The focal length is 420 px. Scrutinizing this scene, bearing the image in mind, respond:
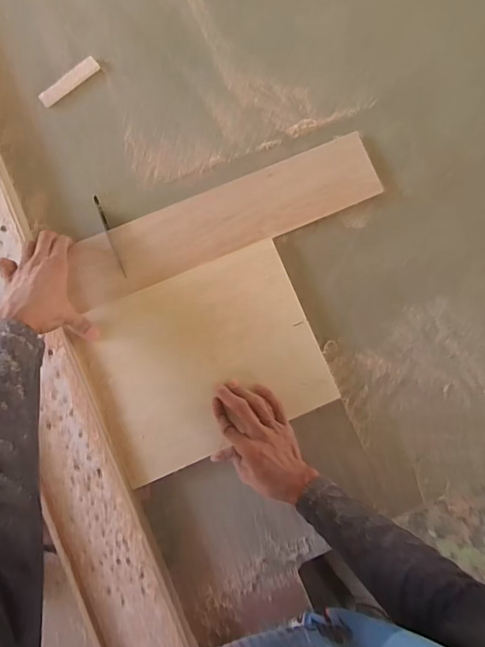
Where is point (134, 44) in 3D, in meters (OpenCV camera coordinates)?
(-0.164, -0.422, 0.641)

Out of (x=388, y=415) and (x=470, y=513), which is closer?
(x=388, y=415)

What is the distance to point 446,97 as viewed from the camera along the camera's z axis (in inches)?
25.03

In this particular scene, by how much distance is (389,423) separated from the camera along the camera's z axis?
1.977 ft

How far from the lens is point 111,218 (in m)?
0.617

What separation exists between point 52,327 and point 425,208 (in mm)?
540

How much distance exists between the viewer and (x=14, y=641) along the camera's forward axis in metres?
0.299

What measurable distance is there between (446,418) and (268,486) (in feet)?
0.920

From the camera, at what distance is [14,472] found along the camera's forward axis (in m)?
0.378

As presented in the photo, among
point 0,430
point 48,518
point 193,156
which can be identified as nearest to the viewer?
point 0,430

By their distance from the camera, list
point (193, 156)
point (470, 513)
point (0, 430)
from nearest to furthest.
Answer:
point (0, 430)
point (193, 156)
point (470, 513)

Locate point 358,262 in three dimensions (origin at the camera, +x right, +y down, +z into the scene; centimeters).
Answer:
(17.2, -9.1, 63.1)

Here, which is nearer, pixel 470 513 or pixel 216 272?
pixel 216 272

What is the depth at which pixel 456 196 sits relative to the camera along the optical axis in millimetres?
624

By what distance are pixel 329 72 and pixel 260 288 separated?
1.154ft

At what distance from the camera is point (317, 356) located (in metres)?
0.595

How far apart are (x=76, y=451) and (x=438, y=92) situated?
736 millimetres

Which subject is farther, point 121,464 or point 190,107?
point 190,107

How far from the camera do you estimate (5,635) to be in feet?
0.967

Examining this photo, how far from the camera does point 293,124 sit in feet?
2.079

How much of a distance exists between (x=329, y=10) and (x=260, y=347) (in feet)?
1.719

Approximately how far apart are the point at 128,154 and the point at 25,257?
21.3 cm

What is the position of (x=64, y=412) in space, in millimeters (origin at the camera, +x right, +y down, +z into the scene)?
(-241, 121, 573)
